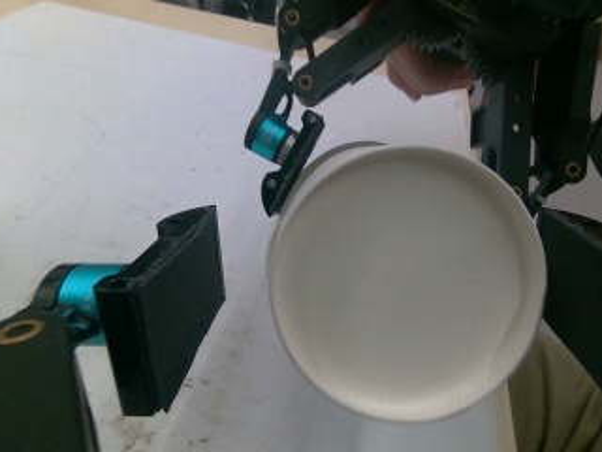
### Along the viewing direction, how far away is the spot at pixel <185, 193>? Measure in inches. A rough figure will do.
It's about 12 inches away.

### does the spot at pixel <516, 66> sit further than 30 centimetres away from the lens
nope

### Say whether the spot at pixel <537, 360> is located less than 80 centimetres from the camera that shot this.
yep

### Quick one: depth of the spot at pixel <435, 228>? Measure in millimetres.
It's about 80 millimetres away.

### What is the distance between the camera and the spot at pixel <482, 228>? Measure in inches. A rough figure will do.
3 inches from the camera.

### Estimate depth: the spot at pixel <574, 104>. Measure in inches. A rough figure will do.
Around 5 inches.

